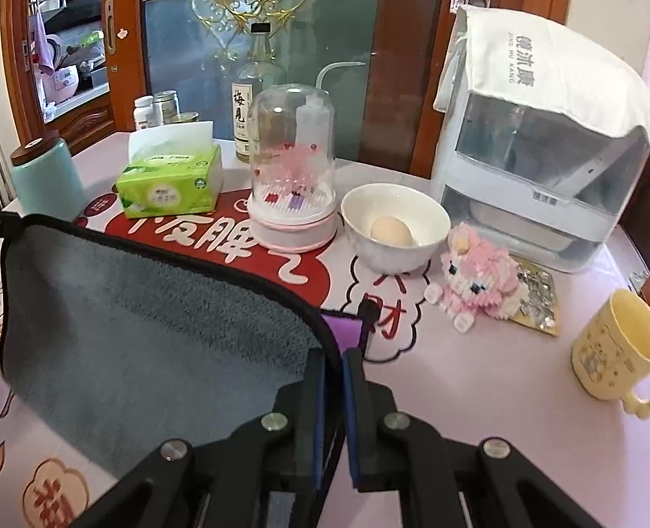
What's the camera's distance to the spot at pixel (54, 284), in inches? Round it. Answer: Approx. 8 inches
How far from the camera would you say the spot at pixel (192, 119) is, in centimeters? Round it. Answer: Approx. 51 centimeters
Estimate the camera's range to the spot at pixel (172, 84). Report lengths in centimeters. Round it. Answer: Approx. 57 centimeters
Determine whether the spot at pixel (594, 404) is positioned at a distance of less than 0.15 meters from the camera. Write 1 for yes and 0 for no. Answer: 0
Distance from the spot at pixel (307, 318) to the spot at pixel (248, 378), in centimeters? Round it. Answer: Approx. 6 centimeters
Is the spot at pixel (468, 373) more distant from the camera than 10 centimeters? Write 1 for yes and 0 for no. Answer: 1
